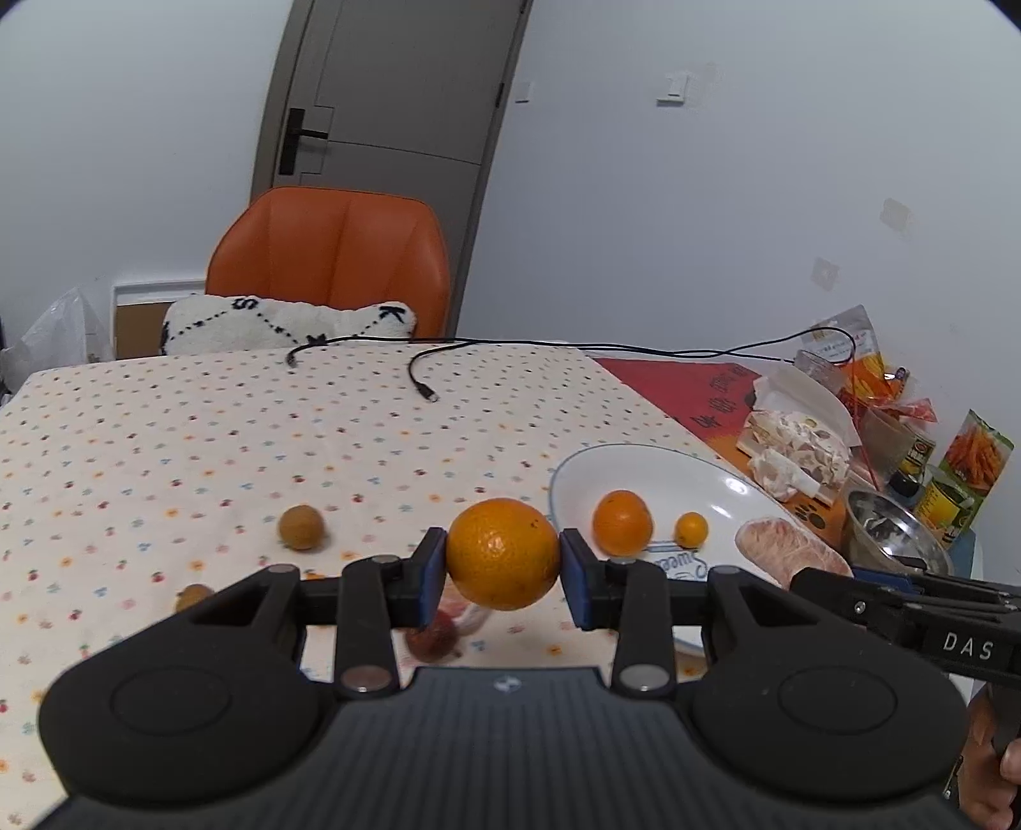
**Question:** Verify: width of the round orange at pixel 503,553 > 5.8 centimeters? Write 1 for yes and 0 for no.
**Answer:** 0

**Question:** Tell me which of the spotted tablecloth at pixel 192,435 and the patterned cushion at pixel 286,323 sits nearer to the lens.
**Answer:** the spotted tablecloth

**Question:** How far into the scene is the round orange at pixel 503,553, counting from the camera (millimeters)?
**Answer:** approx. 132 millimeters

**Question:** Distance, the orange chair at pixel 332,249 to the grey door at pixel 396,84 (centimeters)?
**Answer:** approx. 97 centimeters

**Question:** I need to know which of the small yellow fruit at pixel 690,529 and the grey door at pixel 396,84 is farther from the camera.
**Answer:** the grey door

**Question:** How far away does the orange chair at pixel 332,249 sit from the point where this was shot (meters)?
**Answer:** approx. 0.84 meters

